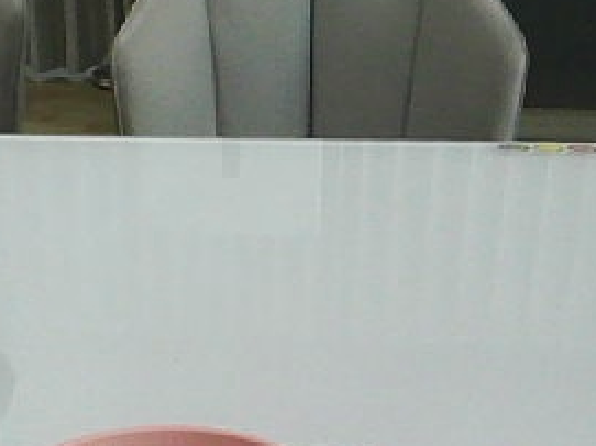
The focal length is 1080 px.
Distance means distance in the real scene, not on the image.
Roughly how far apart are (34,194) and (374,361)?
0.336m

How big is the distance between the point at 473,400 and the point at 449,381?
0.020 m

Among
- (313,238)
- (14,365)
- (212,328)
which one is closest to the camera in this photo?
(14,365)

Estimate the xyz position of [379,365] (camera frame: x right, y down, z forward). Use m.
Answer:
(0.042, 0.074, 0.567)

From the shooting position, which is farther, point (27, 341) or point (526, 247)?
point (526, 247)

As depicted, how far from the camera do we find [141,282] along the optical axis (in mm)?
652

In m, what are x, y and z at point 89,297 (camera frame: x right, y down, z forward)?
(-0.123, 0.044, 0.629)

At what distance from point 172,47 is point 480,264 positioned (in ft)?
2.127

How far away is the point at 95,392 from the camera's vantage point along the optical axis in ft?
1.730

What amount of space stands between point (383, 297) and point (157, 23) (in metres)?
0.681

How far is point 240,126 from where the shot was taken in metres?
1.310

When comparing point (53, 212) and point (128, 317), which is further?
point (53, 212)

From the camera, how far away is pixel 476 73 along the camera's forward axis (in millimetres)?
1229

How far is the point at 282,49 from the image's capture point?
4.307ft

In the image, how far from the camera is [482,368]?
1.866 feet

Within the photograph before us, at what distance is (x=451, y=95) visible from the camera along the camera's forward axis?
125.0 cm

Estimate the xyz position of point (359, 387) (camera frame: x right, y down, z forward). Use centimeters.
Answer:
(3.1, 8.2, 54.4)

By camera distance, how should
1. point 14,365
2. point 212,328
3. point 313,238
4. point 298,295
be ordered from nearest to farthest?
point 14,365
point 212,328
point 298,295
point 313,238

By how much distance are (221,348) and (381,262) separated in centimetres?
15.8

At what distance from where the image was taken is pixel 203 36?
4.182ft

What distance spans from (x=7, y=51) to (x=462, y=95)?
0.608 meters

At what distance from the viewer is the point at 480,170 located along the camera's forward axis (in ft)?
2.872

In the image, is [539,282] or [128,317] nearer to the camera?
[128,317]
